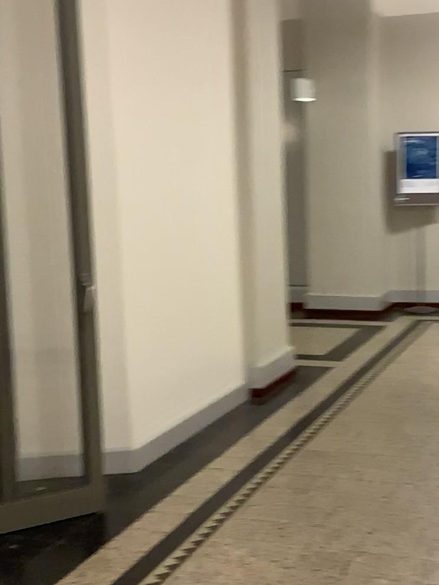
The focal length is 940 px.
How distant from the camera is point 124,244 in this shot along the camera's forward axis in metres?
4.77

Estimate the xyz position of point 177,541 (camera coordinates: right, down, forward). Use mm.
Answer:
(-167, 1014, 3925)

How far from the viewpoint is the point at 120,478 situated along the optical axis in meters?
4.68

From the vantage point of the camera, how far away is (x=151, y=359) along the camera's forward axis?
5.01 metres

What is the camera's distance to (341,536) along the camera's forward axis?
153 inches

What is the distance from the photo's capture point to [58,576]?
3655 mm

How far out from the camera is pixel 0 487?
438 centimetres

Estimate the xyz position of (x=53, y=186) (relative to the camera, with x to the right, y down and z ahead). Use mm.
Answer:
(-801, -516, 4637)

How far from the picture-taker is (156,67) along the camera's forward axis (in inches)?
195

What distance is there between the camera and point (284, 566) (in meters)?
3.61

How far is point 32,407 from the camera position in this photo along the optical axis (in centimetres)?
479
